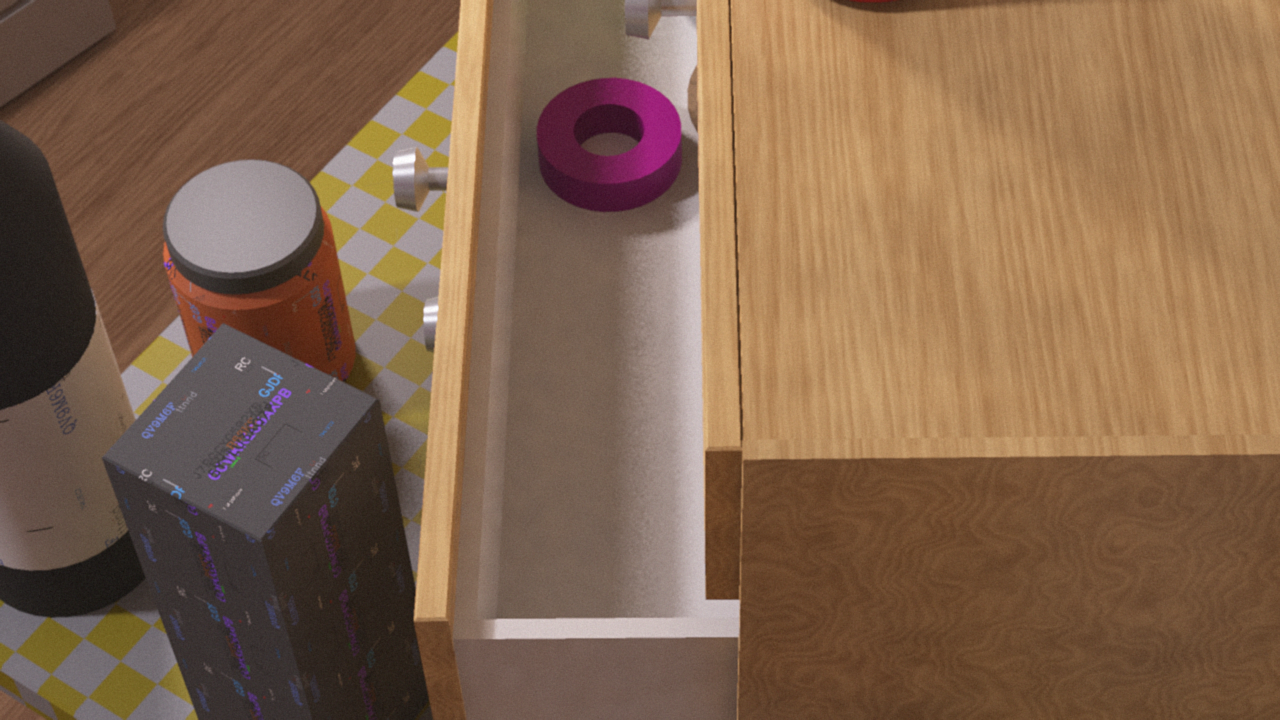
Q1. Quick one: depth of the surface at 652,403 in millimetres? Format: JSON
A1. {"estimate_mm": 946}

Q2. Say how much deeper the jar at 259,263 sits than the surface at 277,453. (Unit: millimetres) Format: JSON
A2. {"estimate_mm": 194}

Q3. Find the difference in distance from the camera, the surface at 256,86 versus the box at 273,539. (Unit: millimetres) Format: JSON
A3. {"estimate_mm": 1407}

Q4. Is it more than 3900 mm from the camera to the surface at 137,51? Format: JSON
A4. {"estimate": false}

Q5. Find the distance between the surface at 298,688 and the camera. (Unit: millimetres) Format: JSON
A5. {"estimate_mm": 868}

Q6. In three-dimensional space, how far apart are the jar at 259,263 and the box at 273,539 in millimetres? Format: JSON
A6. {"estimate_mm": 237}

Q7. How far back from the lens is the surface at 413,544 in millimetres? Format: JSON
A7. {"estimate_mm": 1038}

